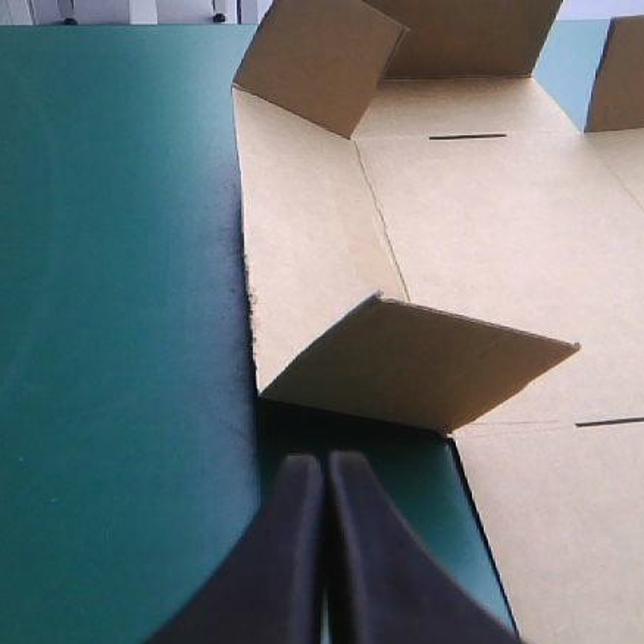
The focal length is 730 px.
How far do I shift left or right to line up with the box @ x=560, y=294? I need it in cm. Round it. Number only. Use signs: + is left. -14
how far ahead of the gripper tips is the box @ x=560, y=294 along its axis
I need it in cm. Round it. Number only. 29
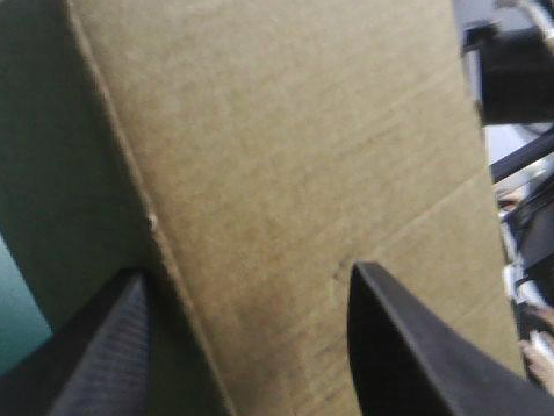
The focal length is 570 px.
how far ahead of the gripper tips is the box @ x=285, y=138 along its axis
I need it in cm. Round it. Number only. 2
